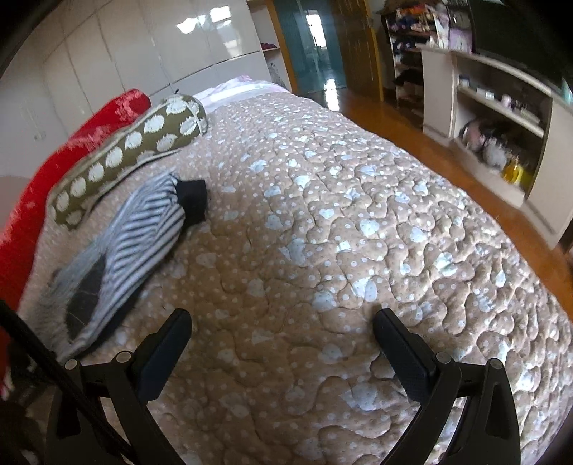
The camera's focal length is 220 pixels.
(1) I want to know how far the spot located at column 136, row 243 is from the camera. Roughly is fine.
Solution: 5 inches
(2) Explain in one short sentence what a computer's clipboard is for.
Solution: It temporarily holds copied or cut data so that it can be pasted elsewhere.
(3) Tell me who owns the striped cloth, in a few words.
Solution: Can't tell from the photo.
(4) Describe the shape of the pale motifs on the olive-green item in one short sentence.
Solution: The pale motifs are shaped like rounded leaves.
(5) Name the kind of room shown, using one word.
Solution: Bedroom
